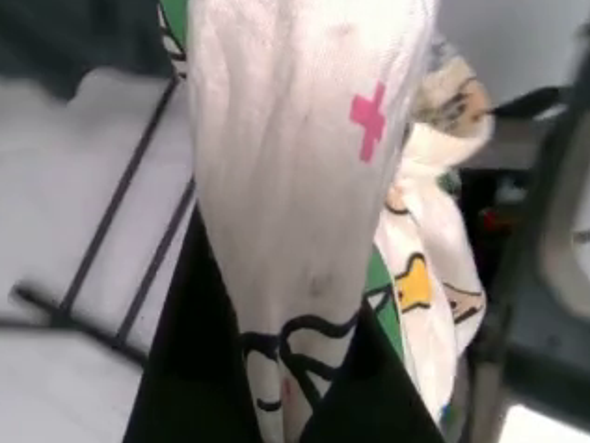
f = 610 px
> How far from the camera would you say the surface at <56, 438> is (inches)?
45.2 inches
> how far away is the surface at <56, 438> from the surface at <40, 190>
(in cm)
52.9 centimetres
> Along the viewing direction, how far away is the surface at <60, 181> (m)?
1.275 metres
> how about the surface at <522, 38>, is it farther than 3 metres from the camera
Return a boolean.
false
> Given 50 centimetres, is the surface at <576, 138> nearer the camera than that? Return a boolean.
true
